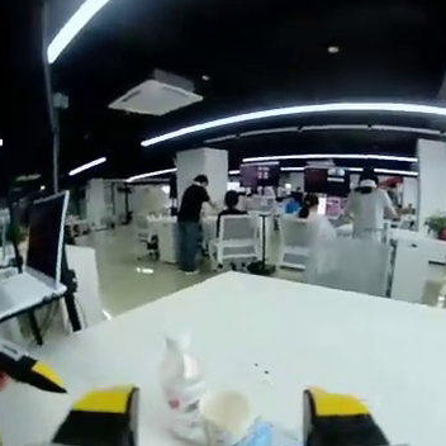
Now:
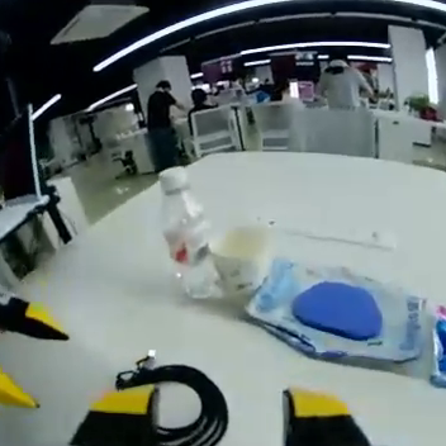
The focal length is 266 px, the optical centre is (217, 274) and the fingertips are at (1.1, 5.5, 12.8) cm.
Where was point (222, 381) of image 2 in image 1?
out of view
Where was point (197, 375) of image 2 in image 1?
out of view
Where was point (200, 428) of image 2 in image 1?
out of view
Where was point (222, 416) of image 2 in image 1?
out of view
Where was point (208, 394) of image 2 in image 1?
out of view
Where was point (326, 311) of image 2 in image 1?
out of view
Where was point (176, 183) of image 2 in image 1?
[179, 345]
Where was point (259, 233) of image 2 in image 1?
[245, 401]
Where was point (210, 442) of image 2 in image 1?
out of view
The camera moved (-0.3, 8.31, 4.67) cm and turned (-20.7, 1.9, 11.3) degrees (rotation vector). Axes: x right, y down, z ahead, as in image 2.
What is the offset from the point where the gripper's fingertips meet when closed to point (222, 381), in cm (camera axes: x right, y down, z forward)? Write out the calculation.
Match in image 1: out of view, so can't triangulate
Depth ≈ 26.1 cm
Right of the camera ≈ 0.5 cm
Down from the camera ≈ 11.2 cm
Offset = (right, down, depth) - fingertips = (0.5, 11.2, 26.1) - (1.1, 5.5, 12.8) = (-0.6, 5.7, 13.3) cm
Between the fingers? no
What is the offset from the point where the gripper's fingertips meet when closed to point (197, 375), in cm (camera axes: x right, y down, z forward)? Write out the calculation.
Match in image 1: out of view, so can't triangulate
Depth ≈ 26.2 cm
Right of the camera ≈ -2.2 cm
Down from the camera ≈ 10.5 cm
Offset = (right, down, depth) - fingertips = (-2.2, 10.5, 26.2) - (1.1, 5.5, 12.8) = (-3.3, 5.0, 13.4) cm
Between the fingers? no
